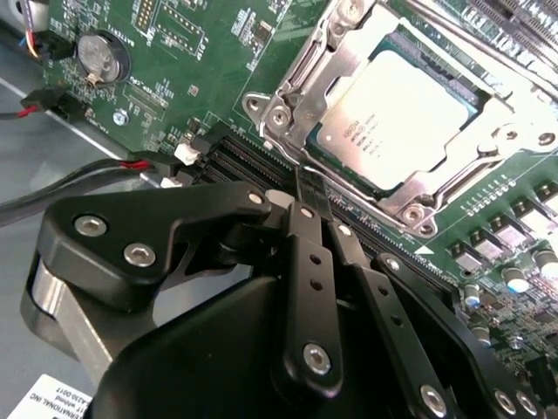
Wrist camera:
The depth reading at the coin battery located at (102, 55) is 14.5 centimetres.
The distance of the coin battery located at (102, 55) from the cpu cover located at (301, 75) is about 8.7 centimetres.
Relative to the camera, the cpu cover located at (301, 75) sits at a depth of 12.6 centimetres.
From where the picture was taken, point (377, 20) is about 10.9 centimetres away.
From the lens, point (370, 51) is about 11.5 centimetres away.
